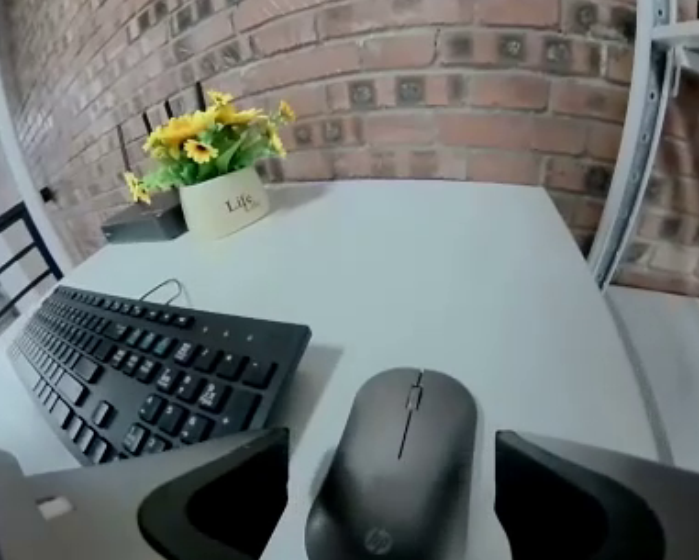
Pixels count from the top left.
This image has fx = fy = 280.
Q: Distance from camera to the keyboard seen at (x=149, y=360): does it exceed 7 centimeters?
[A] Yes
[B] No
A: A
Q: Estimate the camera's range to the mouse seen at (x=393, y=469).
[A] 9.5 centimeters
[B] 18.8 centimeters
[C] 37.2 centimeters
[D] 73.8 centimeters
A: A
Q: Which is the far one, the surface at (x=391, y=63) or the surface at (x=274, y=311)?
[A] the surface at (x=274, y=311)
[B] the surface at (x=391, y=63)
A: B
Q: From the camera's point of view, is the surface at (x=428, y=100) or the surface at (x=510, y=72) farther away?
[A] the surface at (x=510, y=72)
[B] the surface at (x=428, y=100)
A: B
Q: Let me check the distance from the surface at (x=391, y=63) to the keyboard seen at (x=149, y=360).
[A] 79.6 centimeters
[B] 47.7 centimeters
A: B
Q: How far away from the viewer does the surface at (x=331, y=478) sit?
[A] 10.0 centimeters
[B] 17.1 centimeters
[C] 5.8 centimeters
A: A
Q: From the camera, how far is the surface at (x=340, y=59)?
[A] 12.6 centimeters
[B] 39.2 centimeters
[C] 69.1 centimeters
[D] 22.2 centimeters
A: B
Q: What depth does the camera see the surface at (x=210, y=206) at?
[A] 16.7 centimeters
[B] 35.7 centimeters
A: B
